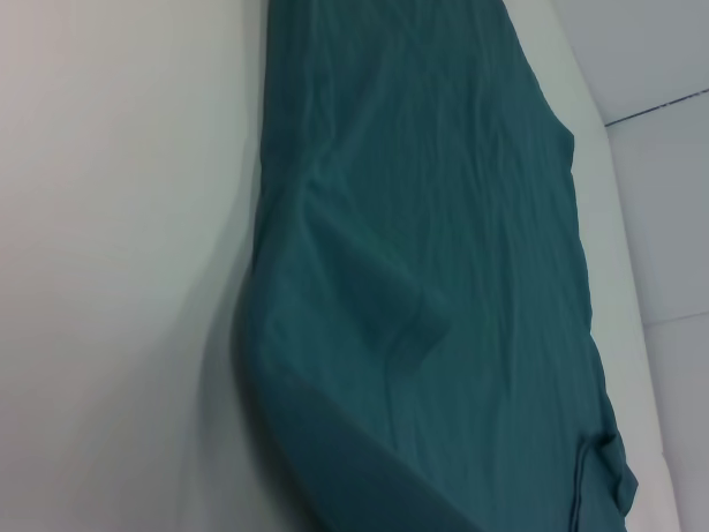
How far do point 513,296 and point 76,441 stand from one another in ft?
1.196

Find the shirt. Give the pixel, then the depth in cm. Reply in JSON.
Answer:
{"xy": [443, 278], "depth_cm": 38.2}

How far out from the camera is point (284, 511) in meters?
0.219

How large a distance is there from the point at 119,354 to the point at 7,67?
76mm

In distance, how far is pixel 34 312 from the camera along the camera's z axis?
16.1 centimetres

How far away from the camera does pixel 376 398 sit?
0.282 metres

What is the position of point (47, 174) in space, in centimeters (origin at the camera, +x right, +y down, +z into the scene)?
(-7.6, -2.3, 17.5)

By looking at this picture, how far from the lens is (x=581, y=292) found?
66.7 centimetres

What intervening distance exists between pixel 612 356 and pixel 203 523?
0.647 meters

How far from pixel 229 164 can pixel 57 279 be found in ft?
0.289

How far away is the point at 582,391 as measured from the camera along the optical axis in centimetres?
57.5

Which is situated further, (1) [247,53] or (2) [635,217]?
(2) [635,217]

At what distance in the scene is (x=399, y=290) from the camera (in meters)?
0.290

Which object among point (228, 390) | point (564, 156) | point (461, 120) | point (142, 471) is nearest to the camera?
point (142, 471)

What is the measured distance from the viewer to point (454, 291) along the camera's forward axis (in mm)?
392

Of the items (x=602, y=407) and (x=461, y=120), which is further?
(x=602, y=407)

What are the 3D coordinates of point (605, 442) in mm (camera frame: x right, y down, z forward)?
(195, 137, 553)

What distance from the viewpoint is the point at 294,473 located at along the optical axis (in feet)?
0.748
